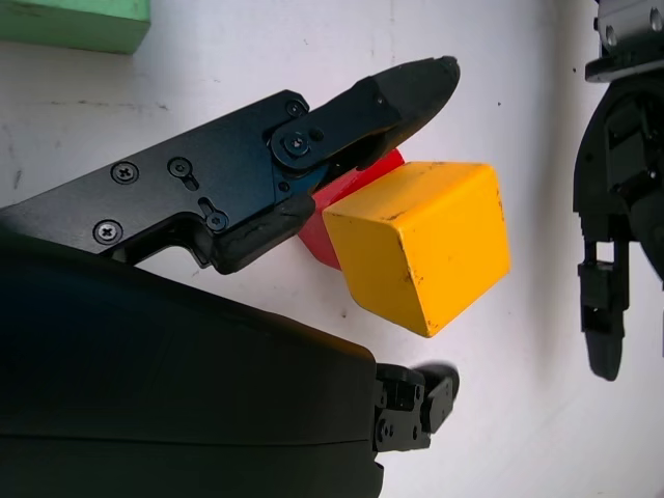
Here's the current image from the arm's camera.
I'm trying to tell which is farther from the camera, pixel column 489, row 299 or pixel column 34, row 122. Answer in a sentence.
Answer:
When pixel column 489, row 299 and pixel column 34, row 122 are compared by camera distance, the farther is pixel column 489, row 299.
Need to know if pixel column 455, row 37 is further from the camera than pixel column 386, row 199.
Answer:
Yes.
What's the depth to pixel column 564, row 256? Tell me briefly.
Answer:
The depth of pixel column 564, row 256 is 36.9 centimeters.
How far away from the viewer does pixel column 453, row 147 sit? Answer in a sentence.
Answer:
The image puts pixel column 453, row 147 at a depth of 26.8 centimeters.
Estimate how far from the lens pixel column 419, row 178 is. Answer in a sentence.
Answer:
The camera sees pixel column 419, row 178 at a depth of 15.5 centimeters.
I'm wondering how far pixel column 34, row 122 is from pixel column 489, row 299. Answer in a sentence.
Answer:
As the crow flies, pixel column 489, row 299 to pixel column 34, row 122 is 30.2 centimeters.
Taking depth into account, what's the distance between pixel column 419, row 178 and pixel column 453, row 147? Answer in a sentence.
Answer:
From pixel column 419, row 178 to pixel column 453, row 147 it is 12.7 centimeters.
